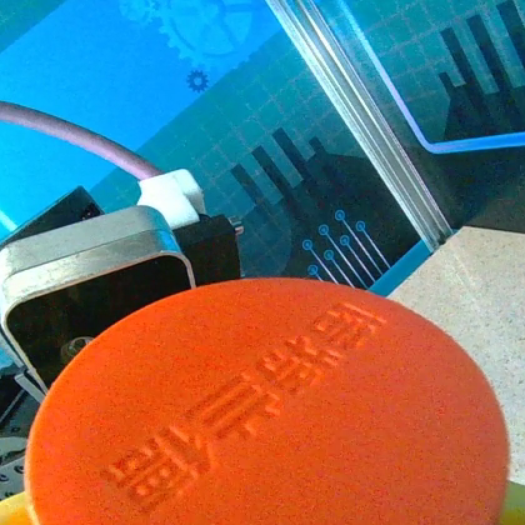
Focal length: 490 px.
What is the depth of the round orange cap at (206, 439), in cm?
6.0
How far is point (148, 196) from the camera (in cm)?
14.3
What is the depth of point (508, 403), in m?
0.487
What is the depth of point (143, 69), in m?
0.675
